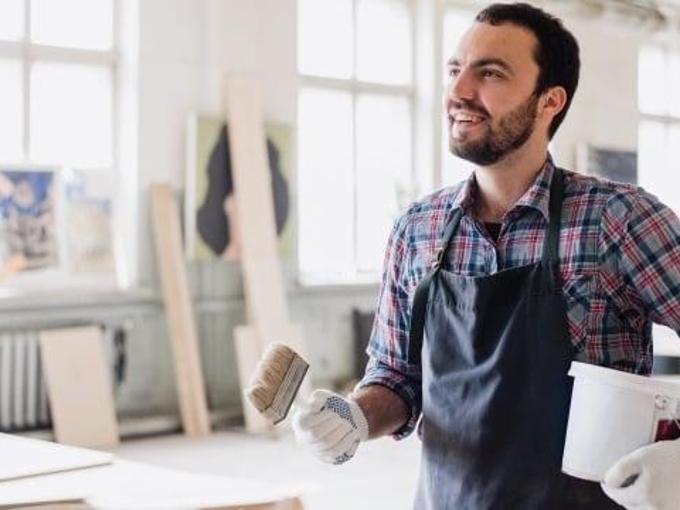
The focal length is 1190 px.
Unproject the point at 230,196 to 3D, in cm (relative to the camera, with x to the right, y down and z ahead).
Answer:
(-77, -41, 837)

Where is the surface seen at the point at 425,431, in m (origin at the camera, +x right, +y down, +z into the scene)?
(0.15, 0.31, 2.11)

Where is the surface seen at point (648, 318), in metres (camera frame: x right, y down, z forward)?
(0.52, 0.11, 1.99)

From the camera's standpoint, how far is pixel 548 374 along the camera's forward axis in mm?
1937

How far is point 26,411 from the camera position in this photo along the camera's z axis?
24.4ft

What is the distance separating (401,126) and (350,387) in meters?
2.38

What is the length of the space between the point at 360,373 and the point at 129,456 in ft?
9.13

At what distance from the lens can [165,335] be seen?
8168 mm

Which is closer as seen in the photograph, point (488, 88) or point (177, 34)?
point (488, 88)

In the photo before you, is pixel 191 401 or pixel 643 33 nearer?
pixel 191 401

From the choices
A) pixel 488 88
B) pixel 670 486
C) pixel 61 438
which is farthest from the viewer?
pixel 61 438

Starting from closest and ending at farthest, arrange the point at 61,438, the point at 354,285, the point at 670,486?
the point at 670,486 → the point at 61,438 → the point at 354,285

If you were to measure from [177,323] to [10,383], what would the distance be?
1162 millimetres

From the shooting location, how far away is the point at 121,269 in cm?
806

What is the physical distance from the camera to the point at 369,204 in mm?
10005

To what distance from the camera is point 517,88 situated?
80.4 inches

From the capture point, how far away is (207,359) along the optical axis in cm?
841

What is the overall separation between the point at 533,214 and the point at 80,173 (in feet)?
19.5

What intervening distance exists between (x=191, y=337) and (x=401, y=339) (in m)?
5.91

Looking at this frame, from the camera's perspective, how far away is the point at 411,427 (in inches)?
87.8

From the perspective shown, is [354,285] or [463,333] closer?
[463,333]

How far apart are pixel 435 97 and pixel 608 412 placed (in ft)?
27.8

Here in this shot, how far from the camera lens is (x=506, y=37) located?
6.71 ft
